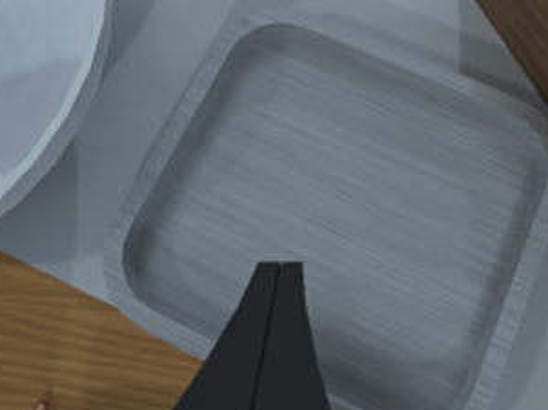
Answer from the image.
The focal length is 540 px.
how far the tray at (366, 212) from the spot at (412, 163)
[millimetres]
27
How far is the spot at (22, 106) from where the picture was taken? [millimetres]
233
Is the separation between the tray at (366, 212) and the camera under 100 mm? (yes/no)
No.
